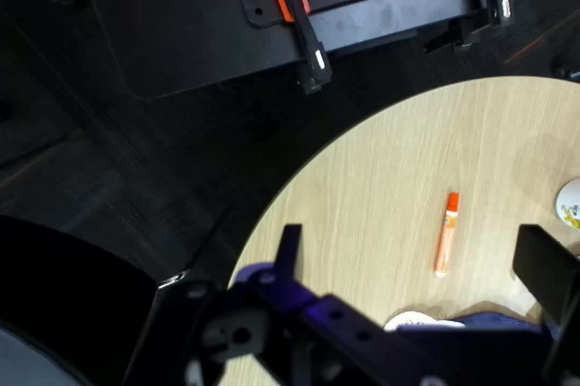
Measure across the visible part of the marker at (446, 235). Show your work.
Actual span ≈ 13.3 cm
Edges: (438, 277), (455, 192)
Apparent span = √((455 − 438)² + (277 − 192)²) = 87 px
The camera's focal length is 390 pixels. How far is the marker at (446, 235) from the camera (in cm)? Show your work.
Distance from the camera = focal length × actual span / apparent span = 390 × 13.3 / 87 = 59.6 cm
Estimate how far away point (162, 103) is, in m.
1.19
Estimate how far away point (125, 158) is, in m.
1.21
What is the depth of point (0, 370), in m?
0.50
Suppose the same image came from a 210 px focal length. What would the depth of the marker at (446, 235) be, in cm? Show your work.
Distance from the camera = focal length × actual span / apparent span = 210 × 13.3 / 87 = 32.1 cm
